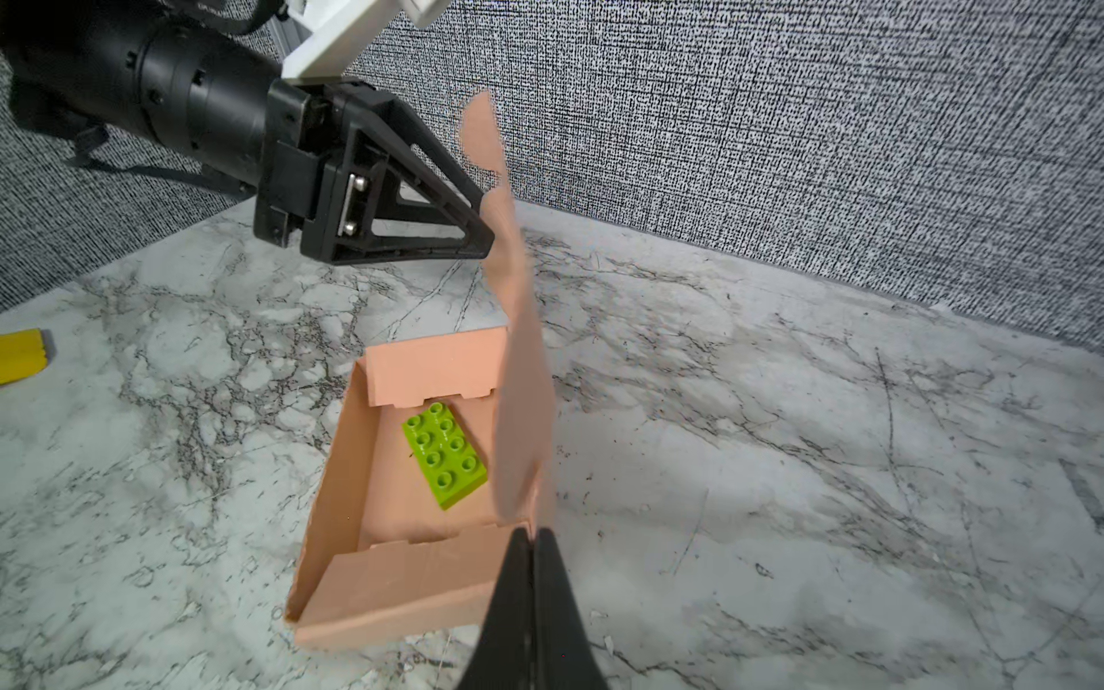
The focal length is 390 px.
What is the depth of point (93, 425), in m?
0.280
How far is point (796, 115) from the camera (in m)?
0.352
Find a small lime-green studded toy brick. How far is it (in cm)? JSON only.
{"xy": [454, 470], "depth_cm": 23.2}
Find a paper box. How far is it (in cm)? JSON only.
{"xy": [397, 571], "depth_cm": 19.1}
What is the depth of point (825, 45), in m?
0.318
